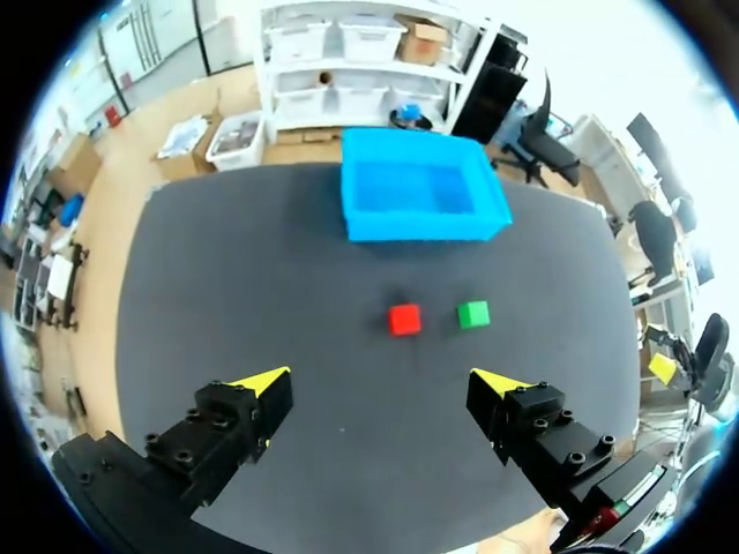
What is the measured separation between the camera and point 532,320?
335 mm

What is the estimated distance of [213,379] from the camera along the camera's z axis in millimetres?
238

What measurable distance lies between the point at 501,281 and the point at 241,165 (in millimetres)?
1405

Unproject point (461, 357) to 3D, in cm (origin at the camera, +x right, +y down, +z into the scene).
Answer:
(10.8, 9.9, 30.1)

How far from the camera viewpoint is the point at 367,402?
0.267 metres

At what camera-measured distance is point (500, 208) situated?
1.028ft

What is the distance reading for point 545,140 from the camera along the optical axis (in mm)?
1007

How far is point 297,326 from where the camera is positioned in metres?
0.282

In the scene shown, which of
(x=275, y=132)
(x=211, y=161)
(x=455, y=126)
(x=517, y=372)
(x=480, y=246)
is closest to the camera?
(x=517, y=372)

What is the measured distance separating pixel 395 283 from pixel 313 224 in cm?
14.2

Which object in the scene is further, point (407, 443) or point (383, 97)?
point (383, 97)

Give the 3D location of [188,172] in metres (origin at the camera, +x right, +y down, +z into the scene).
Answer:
(-1.138, -0.655, 1.005)

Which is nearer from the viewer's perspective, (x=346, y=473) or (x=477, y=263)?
(x=346, y=473)

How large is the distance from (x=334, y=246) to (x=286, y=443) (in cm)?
26.6

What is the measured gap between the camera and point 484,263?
0.351 metres

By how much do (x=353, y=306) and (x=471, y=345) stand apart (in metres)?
0.167

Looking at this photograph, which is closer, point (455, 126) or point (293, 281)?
point (293, 281)

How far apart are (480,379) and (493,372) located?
0.260 m

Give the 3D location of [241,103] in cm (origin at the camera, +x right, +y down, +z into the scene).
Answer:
(-114.2, -148.3, 136.0)

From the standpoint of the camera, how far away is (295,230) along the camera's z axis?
0.322 m

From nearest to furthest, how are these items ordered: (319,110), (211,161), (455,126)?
1. (211,161)
2. (319,110)
3. (455,126)

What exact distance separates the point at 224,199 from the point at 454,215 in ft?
1.143

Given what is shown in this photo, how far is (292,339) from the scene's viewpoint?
27.5 cm
